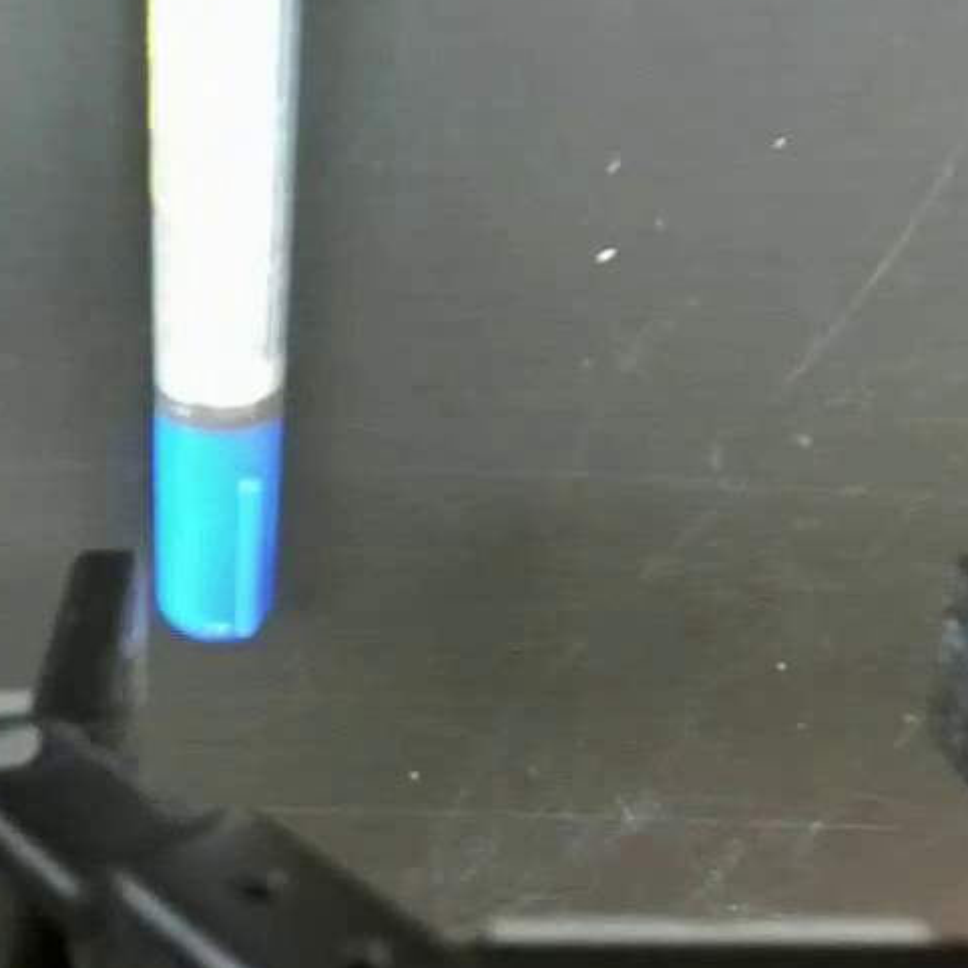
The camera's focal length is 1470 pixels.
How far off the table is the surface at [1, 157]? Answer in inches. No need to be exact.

0 inches.

